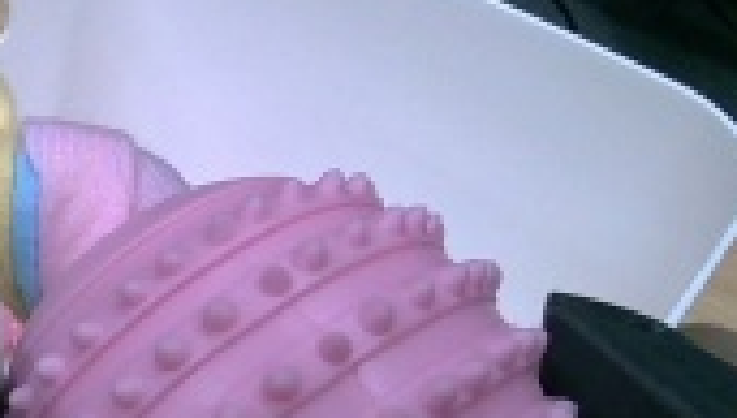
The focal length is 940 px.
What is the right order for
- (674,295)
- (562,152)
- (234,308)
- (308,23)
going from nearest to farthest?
1. (234,308)
2. (674,295)
3. (562,152)
4. (308,23)

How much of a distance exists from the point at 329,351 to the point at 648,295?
0.755 ft

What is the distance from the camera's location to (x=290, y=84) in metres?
0.346

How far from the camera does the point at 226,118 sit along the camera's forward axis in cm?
37.3

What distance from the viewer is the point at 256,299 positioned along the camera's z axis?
76 millimetres

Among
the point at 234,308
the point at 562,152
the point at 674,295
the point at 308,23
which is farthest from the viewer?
the point at 308,23

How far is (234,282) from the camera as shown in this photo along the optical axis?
0.078 m

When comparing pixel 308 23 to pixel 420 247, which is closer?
pixel 420 247

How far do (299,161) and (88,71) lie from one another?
0.327 feet

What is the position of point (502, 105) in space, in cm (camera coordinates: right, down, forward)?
(3.9, -3.0, 30.2)

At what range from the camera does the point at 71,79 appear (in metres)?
0.383

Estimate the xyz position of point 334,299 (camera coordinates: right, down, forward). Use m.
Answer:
(-0.003, 0.007, 0.078)

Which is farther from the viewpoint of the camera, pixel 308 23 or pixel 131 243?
pixel 308 23

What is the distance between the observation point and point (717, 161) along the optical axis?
0.259m

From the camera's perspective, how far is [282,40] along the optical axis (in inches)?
13.39

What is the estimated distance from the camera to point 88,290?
80 millimetres

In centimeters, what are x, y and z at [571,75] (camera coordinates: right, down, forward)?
(5.5, -3.7, 28.6)

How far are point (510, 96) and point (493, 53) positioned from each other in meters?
0.014

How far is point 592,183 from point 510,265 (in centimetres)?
4.2

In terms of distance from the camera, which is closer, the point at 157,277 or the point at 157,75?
the point at 157,277

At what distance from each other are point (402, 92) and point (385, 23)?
0.023 m

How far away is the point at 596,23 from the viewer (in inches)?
72.24

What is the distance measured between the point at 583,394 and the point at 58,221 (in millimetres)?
53
